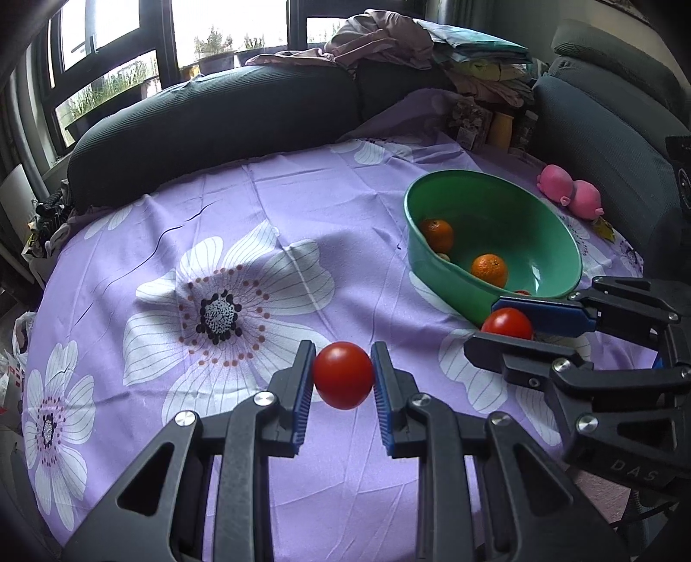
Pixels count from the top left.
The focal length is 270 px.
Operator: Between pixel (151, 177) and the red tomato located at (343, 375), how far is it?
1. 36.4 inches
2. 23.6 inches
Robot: 2
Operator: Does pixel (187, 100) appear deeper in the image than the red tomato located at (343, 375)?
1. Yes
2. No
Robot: 1
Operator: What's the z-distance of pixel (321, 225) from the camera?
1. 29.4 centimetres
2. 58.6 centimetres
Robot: 1
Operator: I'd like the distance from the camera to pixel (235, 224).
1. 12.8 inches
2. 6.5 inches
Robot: 1
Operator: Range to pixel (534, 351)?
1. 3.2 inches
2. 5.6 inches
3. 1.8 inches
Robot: 1
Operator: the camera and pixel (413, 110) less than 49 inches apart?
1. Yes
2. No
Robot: 1
